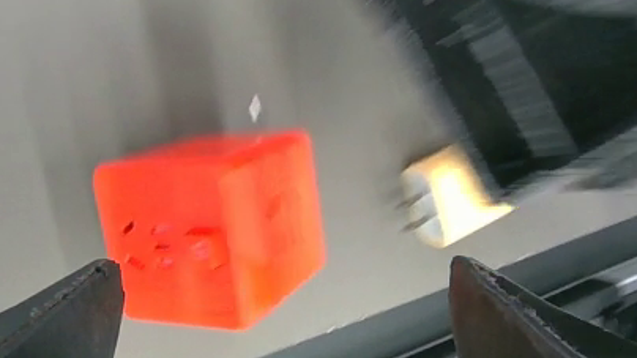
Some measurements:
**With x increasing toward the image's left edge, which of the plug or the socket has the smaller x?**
The plug

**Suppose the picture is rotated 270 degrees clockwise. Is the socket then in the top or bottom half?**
Bottom

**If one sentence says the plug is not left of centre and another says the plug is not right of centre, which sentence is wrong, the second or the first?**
The second

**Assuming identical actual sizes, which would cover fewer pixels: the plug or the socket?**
The plug

